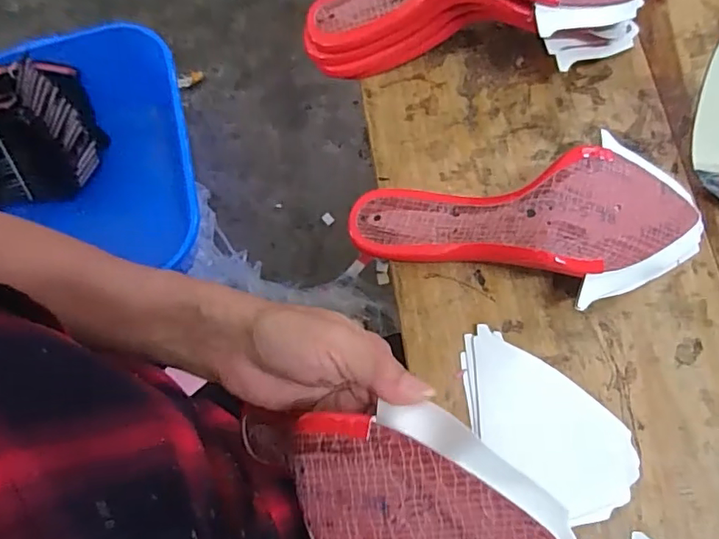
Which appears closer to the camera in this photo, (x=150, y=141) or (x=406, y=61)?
(x=406, y=61)

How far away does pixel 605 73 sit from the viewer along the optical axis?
1.396ft

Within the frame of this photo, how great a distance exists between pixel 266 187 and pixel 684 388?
3.394ft

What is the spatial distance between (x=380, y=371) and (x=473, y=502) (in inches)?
3.09

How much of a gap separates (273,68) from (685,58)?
3.441 ft

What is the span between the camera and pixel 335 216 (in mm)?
1172

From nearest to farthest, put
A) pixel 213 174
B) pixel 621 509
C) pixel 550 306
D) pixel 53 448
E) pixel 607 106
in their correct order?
pixel 53 448, pixel 621 509, pixel 550 306, pixel 607 106, pixel 213 174

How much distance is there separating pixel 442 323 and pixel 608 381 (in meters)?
0.125

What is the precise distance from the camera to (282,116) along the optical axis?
1277 millimetres

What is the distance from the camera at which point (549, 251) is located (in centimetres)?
32.2

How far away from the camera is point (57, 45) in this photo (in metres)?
1.261

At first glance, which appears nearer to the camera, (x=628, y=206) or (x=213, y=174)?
(x=628, y=206)

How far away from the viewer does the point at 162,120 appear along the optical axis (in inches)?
51.76

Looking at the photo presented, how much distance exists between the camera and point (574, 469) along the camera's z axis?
1.049 ft

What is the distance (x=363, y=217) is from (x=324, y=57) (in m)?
0.140

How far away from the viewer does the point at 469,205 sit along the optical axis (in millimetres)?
365

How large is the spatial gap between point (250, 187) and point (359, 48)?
844 millimetres

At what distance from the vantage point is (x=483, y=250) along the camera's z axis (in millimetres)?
353

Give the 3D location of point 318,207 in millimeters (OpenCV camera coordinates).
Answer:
(-82, -131, 1193)

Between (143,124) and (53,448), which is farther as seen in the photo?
(143,124)

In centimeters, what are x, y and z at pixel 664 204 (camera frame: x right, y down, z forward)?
(21.8, -4.7, 34.9)

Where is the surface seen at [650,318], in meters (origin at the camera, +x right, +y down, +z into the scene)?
(0.212, 0.035, 0.350)

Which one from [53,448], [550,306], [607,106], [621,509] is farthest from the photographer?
[607,106]
